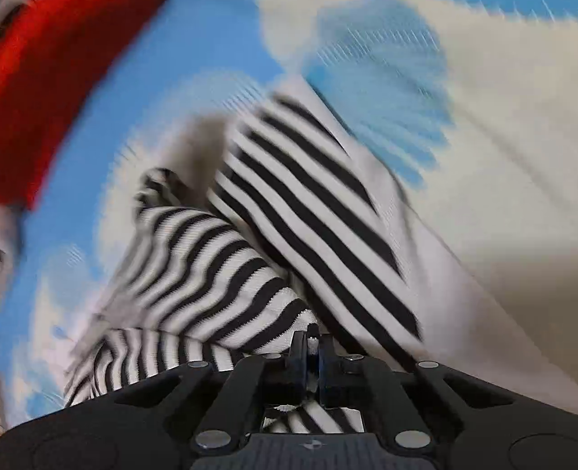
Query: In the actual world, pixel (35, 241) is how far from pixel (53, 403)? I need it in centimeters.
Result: Around 36.5 centimeters.
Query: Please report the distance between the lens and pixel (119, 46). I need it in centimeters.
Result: Around 51.4 centimeters.
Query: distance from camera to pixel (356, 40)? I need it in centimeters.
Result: Around 23.4 centimeters.
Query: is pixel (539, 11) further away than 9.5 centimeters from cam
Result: Yes.
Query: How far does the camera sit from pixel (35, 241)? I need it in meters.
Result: Around 0.587 meters.
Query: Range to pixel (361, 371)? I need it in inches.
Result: Around 3.6 inches.
